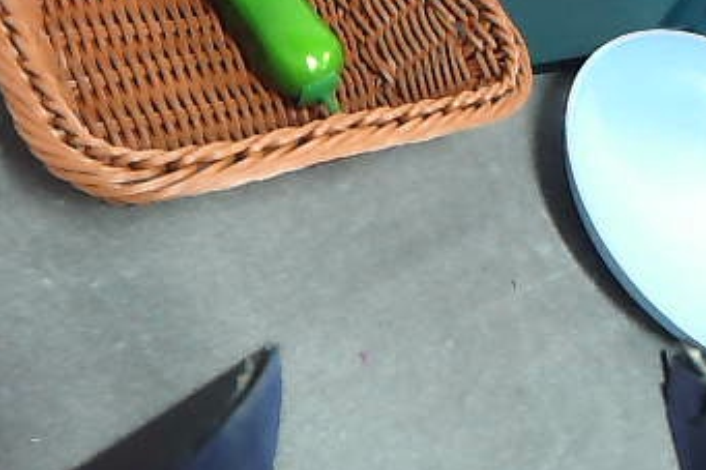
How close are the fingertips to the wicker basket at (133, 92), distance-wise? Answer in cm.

The gap between the jaw tips and the wicker basket at (133, 92) is about 26.3 cm.

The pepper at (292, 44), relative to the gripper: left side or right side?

To grasp the pepper at (292, 44), the jaws have to slide left.

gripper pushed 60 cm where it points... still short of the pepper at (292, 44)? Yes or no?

no

